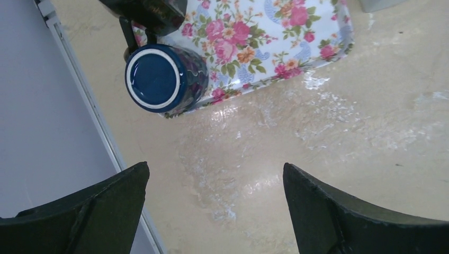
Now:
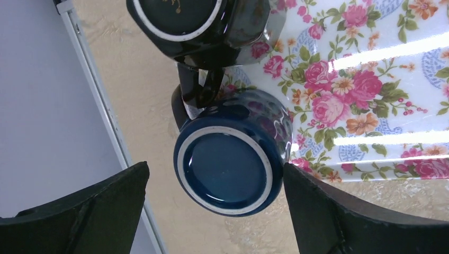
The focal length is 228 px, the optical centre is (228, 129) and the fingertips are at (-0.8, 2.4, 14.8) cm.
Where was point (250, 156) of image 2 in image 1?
[167, 66]
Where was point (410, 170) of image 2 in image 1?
[279, 76]
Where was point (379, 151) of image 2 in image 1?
[261, 70]
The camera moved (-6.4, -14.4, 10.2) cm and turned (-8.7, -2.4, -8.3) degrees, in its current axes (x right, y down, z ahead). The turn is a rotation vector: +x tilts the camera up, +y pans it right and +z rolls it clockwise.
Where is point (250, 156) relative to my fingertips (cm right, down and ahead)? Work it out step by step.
Match in image 1: (167, 66)
Lens distortion: small
Without the rotation = (167, 66) rotated by (8.7, 2.4, 8.3) degrees = (187, 20)
Shift in y = 20 - 156 = -136 px
Pixels from centre = 20 - 129 = -109 px
Depth = (focal length * move down - pixels from centre * move ahead) / shift = (228 * (-14.4) - (-109) * 10.2) / (-136) = (-3283.2 - (-1111.8)) / (-136) = -2171.4 / (-136) = 16.0 cm
Right of the camera = (x - centre x) * depth / focal length = (250 - 228) * 16.0 / 228 = 1.5 cm
Down from the camera = (y - centre y) * depth / focal length = (156 - 129) * 16.0 / 228 = 1.9 cm
From the fingertips = (right, down, depth) - fingertips = (1.5, 1.9, 16.0) - (-0.8, 2.4, 14.8) = (2.3, -0.5, 1.2) cm
Between the fingers? maybe
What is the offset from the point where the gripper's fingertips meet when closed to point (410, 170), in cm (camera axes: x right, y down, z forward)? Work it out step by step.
Match in image 1: (279, 76)
Lens distortion: small
Without the rotation = (279, 76) rotated by (8.7, 2.4, 8.3) degrees = (302, 46)
Shift in y = 46 - 170 = -124 px
Pixels from centre = 46 - 129 = -83 px
Depth = (focal length * move down - pixels from centre * move ahead) / shift = (228 * (-14.4) - (-83) * 10.2) / (-124) = (-3283.2 - (-846.6)) / (-124) = -2436.6 / (-124) = 19.6 cm
Right of the camera ≈ 15.9 cm
Down from the camera ≈ 3.6 cm
From the fingertips = (right, down, depth) - fingertips = (15.9, 3.6, 19.6) - (-0.8, 2.4, 14.8) = (16.7, 1.2, 4.8) cm
Between the fingers? no
